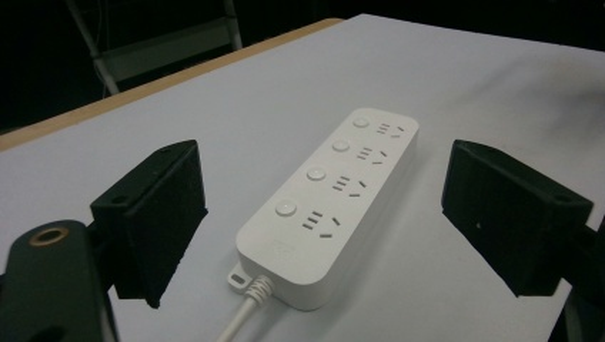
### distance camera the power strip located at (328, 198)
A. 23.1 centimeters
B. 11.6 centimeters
A.

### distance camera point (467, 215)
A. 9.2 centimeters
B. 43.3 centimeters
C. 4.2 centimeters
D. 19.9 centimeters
A.

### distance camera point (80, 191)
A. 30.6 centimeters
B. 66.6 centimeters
A.

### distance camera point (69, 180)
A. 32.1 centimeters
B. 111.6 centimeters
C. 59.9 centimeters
A.

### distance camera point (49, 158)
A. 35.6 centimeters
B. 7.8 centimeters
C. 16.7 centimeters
A.

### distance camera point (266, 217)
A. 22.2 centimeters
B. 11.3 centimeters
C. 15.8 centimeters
A.

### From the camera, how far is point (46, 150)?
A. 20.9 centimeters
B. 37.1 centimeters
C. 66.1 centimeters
B.

